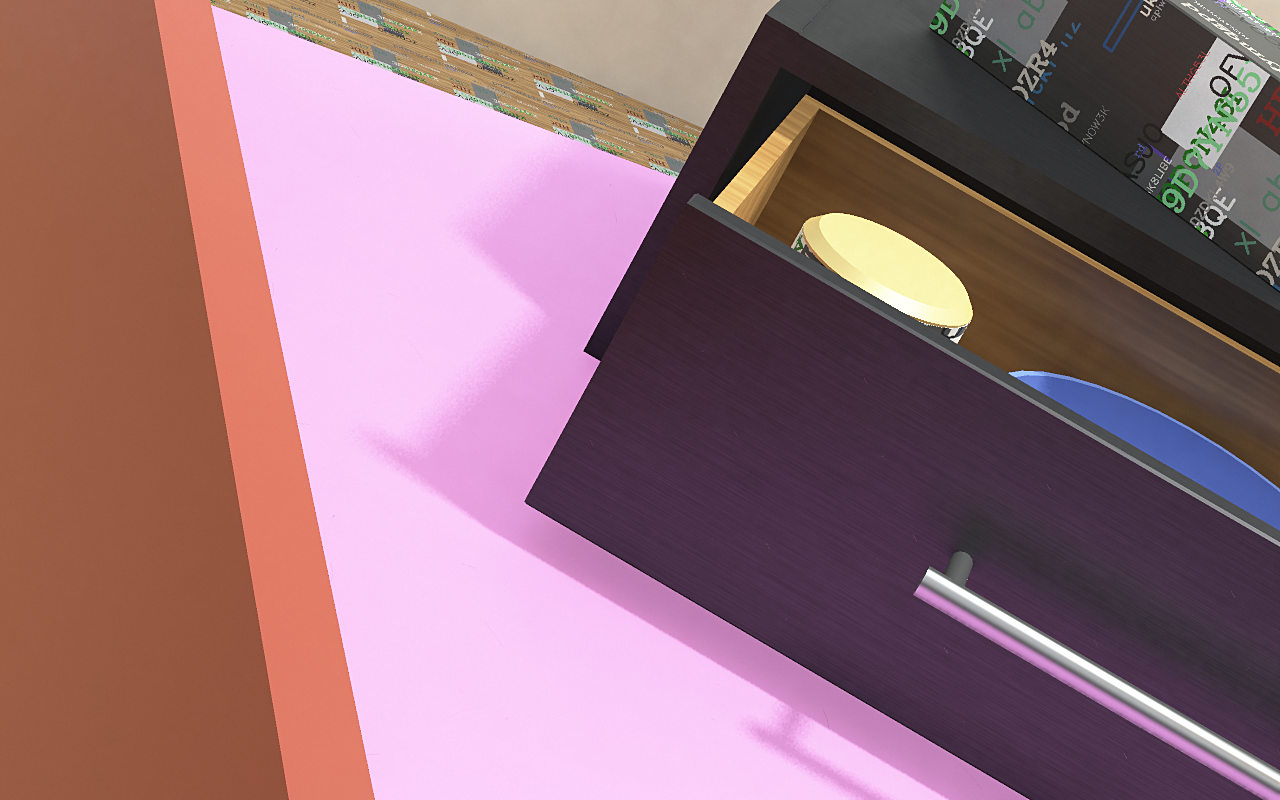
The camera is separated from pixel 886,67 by 1.174 m.
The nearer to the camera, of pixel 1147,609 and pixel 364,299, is pixel 1147,609.
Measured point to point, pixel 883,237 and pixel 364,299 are 0.217 m apart.
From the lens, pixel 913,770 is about 1.047 m away.
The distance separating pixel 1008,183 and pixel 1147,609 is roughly 0.218 m.
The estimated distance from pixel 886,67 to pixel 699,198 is 0.199 m.
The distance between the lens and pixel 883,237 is 1.058 m.
